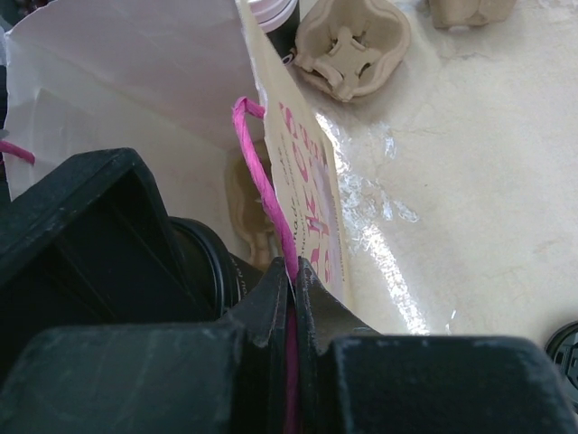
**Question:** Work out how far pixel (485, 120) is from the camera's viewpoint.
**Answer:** Somewhere near 15.2 inches.

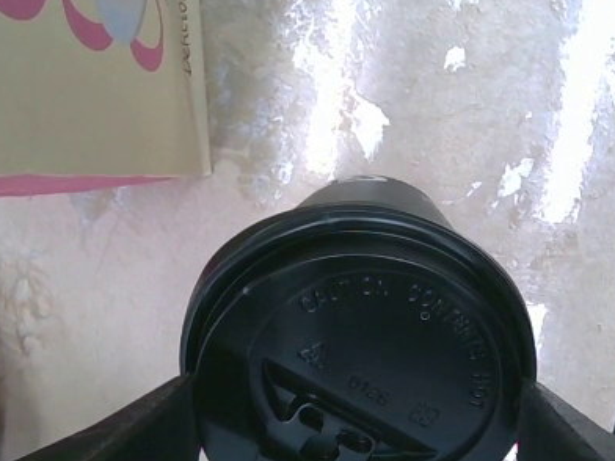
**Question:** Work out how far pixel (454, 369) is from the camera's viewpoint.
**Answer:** Somewhere near 5.3 inches.

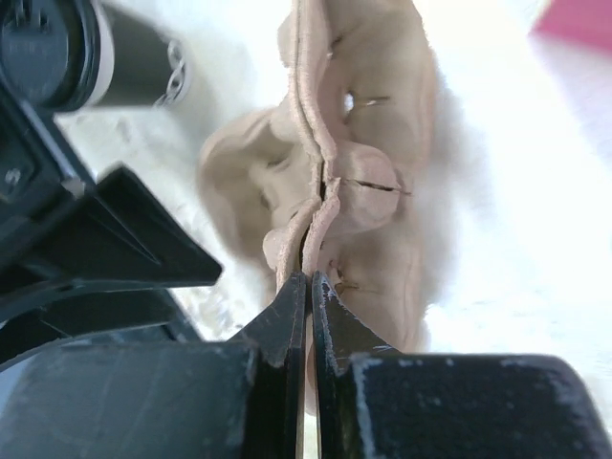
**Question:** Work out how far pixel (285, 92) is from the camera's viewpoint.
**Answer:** Somewhere near 11.8 inches.

